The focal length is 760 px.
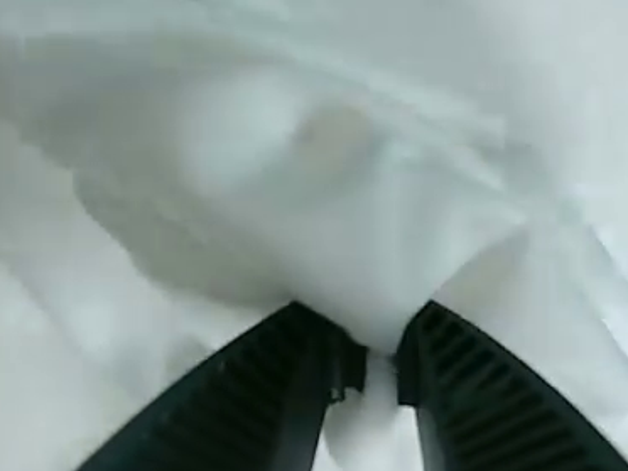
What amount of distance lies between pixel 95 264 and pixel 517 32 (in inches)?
4.60

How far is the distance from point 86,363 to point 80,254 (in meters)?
0.025

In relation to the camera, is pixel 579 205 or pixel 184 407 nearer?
pixel 184 407

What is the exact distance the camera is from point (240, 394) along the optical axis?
106 millimetres

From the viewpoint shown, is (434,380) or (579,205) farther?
(579,205)

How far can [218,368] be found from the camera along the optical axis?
0.363ft

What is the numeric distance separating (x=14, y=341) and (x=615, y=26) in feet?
0.547

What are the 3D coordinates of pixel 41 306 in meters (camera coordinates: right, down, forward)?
(-0.059, 0.015, 0.177)

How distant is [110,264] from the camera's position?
175 millimetres

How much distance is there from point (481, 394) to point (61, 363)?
10.9 centimetres

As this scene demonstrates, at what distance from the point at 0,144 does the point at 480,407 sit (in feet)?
0.391

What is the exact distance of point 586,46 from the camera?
7.67 inches

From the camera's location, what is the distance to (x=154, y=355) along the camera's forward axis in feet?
0.585

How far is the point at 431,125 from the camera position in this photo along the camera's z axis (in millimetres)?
183

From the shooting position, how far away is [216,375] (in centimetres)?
10.9

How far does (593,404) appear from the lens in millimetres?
198

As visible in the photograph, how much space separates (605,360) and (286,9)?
12.2 cm

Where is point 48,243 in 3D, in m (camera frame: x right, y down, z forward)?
(-0.057, 0.002, 0.174)

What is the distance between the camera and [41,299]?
0.176 metres

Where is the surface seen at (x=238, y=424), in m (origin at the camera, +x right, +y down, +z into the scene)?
(-0.009, 0.024, 0.100)

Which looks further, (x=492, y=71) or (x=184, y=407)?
(x=492, y=71)
